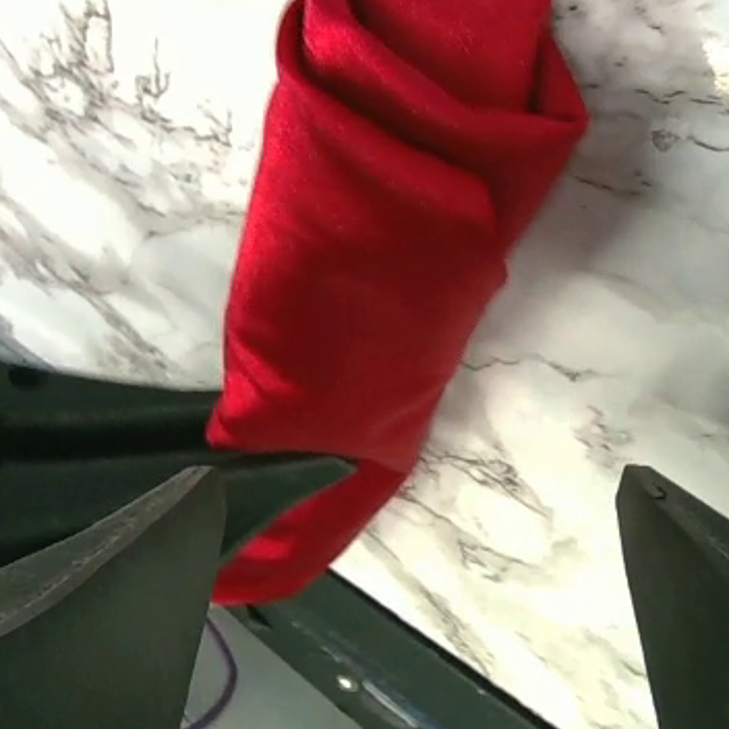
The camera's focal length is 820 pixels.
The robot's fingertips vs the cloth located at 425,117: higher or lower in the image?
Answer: The robot's fingertips are lower in the image.
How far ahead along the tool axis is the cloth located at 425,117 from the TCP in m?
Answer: The forward distance from the fingertips along the tool axis to the cloth located at 425,117 is 0.026 m.
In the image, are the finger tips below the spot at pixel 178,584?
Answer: No.
